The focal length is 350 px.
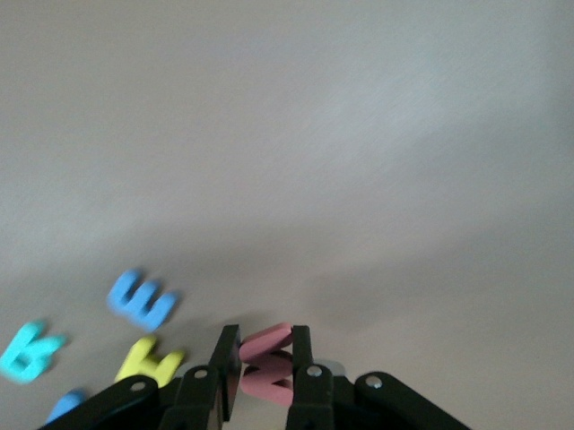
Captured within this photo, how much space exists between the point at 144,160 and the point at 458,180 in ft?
0.64

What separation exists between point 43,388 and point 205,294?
0.12m

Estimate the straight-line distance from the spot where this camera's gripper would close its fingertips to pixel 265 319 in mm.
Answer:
59

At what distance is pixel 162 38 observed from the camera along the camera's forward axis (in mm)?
209

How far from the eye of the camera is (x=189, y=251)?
219mm

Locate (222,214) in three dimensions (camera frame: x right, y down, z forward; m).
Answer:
(-0.041, -0.001, 0.217)

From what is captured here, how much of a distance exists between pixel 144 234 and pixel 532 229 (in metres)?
0.25

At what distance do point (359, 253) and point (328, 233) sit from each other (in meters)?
0.02

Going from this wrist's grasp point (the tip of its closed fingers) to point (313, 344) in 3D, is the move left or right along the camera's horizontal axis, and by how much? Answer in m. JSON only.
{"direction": "right", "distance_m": 0.027}

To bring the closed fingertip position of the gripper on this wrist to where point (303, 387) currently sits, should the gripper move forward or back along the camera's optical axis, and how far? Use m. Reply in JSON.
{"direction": "back", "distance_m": 0.056}

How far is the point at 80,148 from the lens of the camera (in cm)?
21.4

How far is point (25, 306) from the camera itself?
221 mm

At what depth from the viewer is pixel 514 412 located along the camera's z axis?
0.23 m

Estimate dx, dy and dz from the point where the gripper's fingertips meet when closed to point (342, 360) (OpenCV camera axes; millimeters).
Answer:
(45, 34, 61)

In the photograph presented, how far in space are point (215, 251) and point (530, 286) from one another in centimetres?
20.3

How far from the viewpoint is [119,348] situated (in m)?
0.22

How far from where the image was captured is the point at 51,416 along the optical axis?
221 mm

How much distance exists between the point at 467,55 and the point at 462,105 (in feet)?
0.10

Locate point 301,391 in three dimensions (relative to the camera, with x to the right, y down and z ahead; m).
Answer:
(0.004, 0.054, 0.106)

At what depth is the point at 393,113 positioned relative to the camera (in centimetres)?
21.3

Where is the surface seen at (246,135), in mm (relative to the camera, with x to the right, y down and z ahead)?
(-26, -50, 214)

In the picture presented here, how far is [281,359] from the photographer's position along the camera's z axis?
149 millimetres
